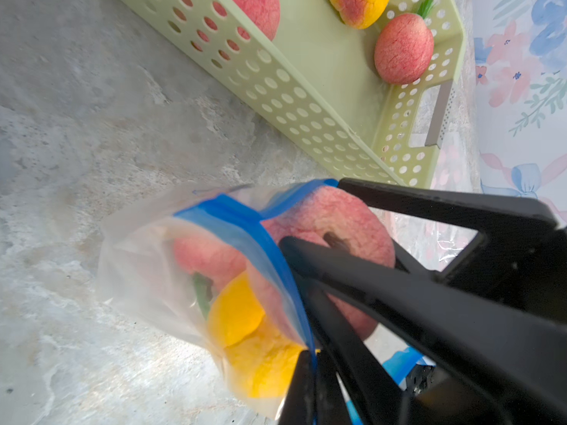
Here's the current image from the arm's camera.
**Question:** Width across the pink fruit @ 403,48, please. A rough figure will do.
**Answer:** Just about 62mm.

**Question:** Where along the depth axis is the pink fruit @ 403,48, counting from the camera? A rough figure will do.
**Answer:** Approximately 282mm.

